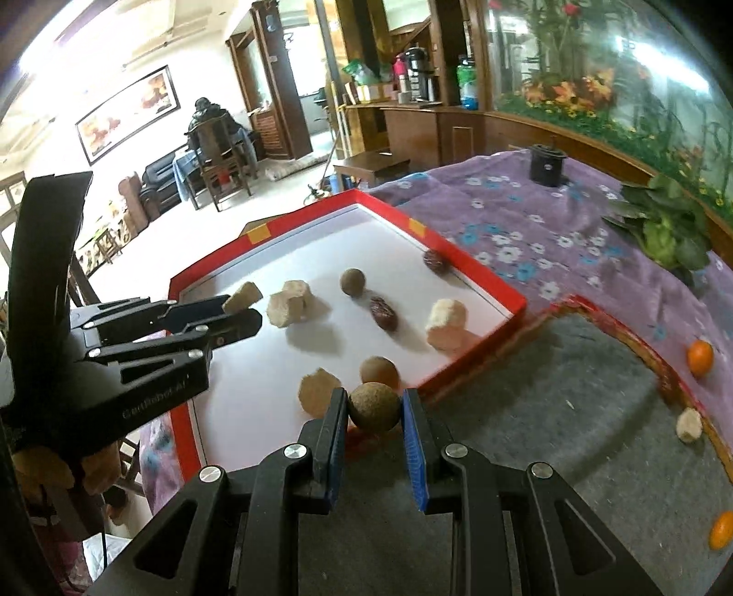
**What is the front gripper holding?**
It is holding a round brown item between its two jaws.

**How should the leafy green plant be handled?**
Gently, without crushing the leaves.

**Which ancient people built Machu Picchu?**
The Inca built Machu Picchu.

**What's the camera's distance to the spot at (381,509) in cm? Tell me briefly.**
Approximately 13.0cm.

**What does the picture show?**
Robot grippers work over a table with a red-rimmed white tray of small brown and pale items, a grey mat and a purple flowered cloth, with a room behind.

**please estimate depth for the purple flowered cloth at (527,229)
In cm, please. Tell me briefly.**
28.2cm or so.

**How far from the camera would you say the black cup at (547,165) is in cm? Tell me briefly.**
I'd say 33.4cm.

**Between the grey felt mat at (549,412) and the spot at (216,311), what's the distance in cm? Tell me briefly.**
Straight line: 23.0cm.

